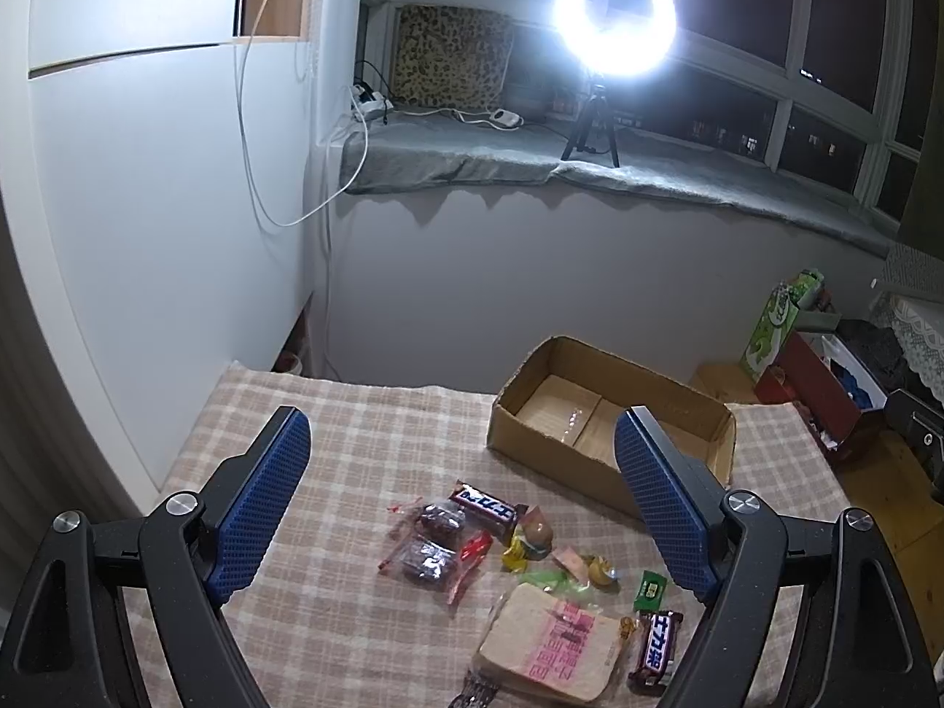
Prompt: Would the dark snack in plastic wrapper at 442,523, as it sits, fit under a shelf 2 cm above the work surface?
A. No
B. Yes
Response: A. No

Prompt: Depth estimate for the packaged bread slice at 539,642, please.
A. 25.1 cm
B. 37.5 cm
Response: A. 25.1 cm

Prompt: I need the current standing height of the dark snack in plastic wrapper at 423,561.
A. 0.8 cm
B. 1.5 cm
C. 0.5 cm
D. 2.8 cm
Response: D. 2.8 cm

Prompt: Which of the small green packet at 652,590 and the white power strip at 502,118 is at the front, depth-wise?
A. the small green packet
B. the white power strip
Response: A. the small green packet

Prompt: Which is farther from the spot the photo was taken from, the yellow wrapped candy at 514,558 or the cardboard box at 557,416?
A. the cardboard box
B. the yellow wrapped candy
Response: A. the cardboard box

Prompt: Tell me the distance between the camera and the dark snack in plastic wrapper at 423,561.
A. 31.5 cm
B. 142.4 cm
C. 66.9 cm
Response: A. 31.5 cm

